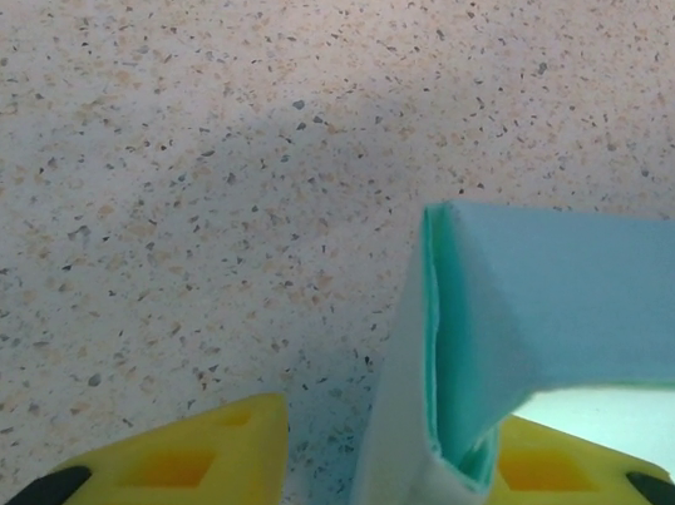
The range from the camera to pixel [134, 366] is 5.4 inches.
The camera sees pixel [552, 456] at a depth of 2.7 inches.
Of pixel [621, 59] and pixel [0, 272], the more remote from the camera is pixel [621, 59].
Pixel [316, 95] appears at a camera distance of 7.0 inches.
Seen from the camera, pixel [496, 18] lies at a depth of 8.2 inches.
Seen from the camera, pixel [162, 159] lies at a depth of 6.2 inches.
